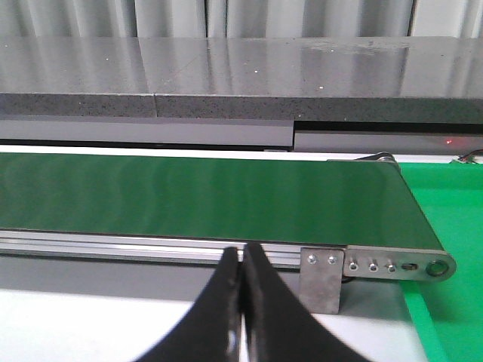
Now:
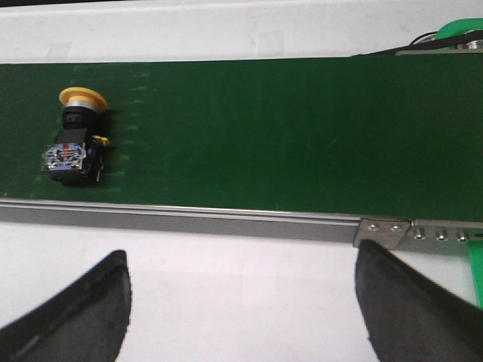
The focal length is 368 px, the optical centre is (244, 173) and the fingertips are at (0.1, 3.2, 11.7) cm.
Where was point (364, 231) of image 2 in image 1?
[304, 265]
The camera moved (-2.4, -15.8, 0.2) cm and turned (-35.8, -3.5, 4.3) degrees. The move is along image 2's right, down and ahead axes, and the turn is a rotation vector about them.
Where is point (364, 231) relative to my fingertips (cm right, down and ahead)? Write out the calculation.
In image 1: (304, 265)
Lens distortion: small
With the camera's turn undone = (304, 265) rotated by (35.8, 3.5, -4.3) degrees = (330, 20)
Parallax in y = 20 - 231 = -211 px
Pixels from centre = 20 - 173 = -153 px
Depth = (focal length · move down - pixels from centre · move ahead) / parallax = (368 · (-15.8) - (-153) · 0.2) / (-211) = (-5814.4 - (-30.6)) / (-211) = -5783.8 / (-211) = 27.4 cm
Right of the camera = (x - centre x) · depth / focal length = (364 - 244) · 27.4 / 368 = 8.9 cm
Down from the camera = (y - centre y) · depth / focal length = (231 - 173) · 27.4 / 368 = 4.3 cm
Offset = (right, down, depth) - fingertips = (8.9, 4.3, 27.4) - (0.1, 3.2, 11.7) = (8.8, 1.1, 15.7) cm
Would closing now pinch that exact spot? no
